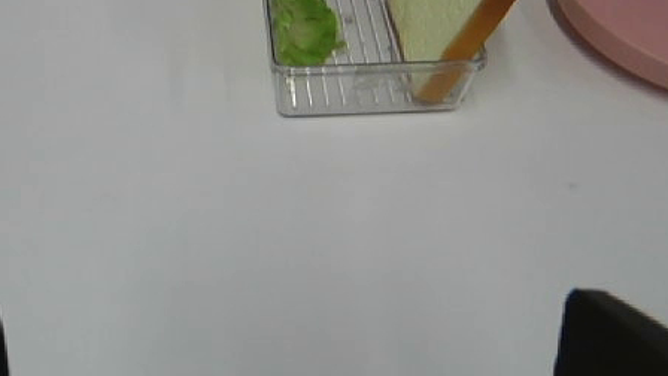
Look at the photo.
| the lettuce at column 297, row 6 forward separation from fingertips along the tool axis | 43.5 centimeters |
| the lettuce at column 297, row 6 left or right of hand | Right |
